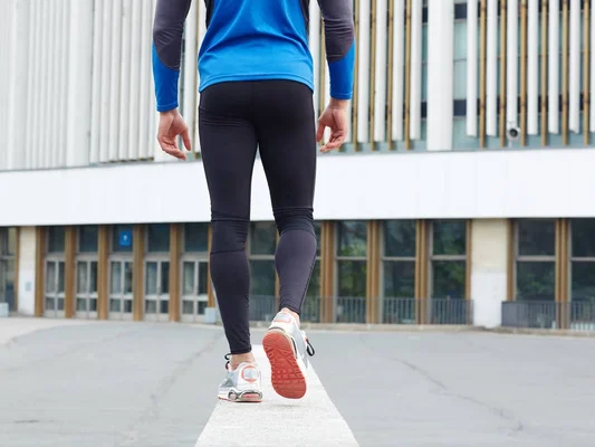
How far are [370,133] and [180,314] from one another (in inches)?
346

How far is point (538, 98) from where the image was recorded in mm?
33388

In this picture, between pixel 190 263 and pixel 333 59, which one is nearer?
pixel 333 59

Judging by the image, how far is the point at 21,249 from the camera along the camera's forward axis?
42562 millimetres

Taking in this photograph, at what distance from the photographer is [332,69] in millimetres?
4270

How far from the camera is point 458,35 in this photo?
35.2 metres

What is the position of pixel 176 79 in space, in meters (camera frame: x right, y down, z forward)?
(-0.45, -0.54, 4.32)

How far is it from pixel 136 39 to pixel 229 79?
37.5 metres

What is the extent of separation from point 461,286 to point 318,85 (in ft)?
26.3

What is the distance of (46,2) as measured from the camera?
44.0 metres

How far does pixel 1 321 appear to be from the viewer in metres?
36.1

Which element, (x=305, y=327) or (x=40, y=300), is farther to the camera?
(x=40, y=300)

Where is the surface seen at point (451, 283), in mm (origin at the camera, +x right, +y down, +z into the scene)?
(4538, 1760, 33967)

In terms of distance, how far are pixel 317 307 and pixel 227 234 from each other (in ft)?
101

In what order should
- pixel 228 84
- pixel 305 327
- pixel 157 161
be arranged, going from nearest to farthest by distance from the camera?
pixel 228 84, pixel 305 327, pixel 157 161

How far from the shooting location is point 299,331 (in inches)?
152

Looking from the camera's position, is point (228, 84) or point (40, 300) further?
point (40, 300)

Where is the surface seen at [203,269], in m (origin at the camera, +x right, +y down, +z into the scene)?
(-3.13, 1.54, 38.39)

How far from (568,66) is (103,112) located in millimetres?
17041

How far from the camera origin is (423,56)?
35494 millimetres

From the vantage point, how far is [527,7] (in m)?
33.8

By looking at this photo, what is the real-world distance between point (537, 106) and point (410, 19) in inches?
198

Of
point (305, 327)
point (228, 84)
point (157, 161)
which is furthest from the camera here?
point (157, 161)
